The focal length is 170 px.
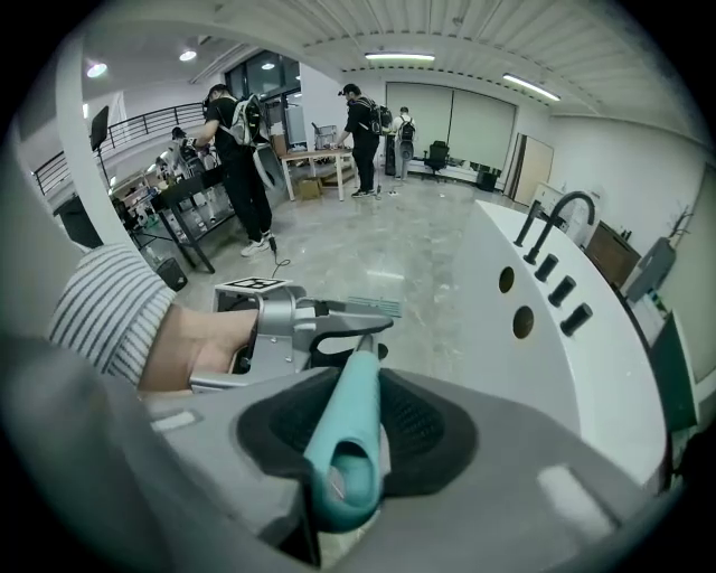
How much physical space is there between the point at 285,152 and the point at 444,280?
621.1cm

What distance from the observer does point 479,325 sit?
0.68m

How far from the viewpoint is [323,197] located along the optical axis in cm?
258.3

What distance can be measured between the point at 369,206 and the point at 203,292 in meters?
2.18

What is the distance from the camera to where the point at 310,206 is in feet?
7.64

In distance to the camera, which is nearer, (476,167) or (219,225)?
(219,225)

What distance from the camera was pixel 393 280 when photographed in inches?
46.72

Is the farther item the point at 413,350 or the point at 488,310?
the point at 413,350

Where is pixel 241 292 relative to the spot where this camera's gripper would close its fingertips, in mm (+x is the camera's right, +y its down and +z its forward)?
(-109, -46, 40)

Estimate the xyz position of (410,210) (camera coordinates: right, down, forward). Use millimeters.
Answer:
(687, -1003, 2125)

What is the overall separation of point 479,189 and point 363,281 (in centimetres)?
469.4

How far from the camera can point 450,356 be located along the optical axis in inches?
30.76

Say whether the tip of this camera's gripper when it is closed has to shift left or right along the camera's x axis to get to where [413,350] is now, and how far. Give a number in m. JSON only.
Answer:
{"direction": "right", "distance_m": 0.287}

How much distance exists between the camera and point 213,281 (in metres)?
1.24

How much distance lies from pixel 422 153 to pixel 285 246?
4593mm

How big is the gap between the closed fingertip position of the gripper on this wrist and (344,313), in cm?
6.1

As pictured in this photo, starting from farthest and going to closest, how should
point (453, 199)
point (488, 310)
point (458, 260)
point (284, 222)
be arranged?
point (453, 199) → point (284, 222) → point (458, 260) → point (488, 310)

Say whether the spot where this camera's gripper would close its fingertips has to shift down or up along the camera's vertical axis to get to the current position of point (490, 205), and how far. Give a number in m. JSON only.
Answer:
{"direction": "up", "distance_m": 0.563}

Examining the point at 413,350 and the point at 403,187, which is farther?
the point at 403,187

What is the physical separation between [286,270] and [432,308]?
1114 mm

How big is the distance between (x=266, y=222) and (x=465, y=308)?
1.90 meters

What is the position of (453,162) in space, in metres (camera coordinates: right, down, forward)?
(2.580, -3.344, 3.666)

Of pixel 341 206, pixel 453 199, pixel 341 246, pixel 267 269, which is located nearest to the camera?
pixel 267 269

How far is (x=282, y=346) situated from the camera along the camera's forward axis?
0.12 metres

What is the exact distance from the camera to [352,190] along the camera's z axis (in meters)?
2.81

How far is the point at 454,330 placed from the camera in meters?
0.88

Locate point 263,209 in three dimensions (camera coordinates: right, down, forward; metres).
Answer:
(-0.974, -0.768, 1.505)
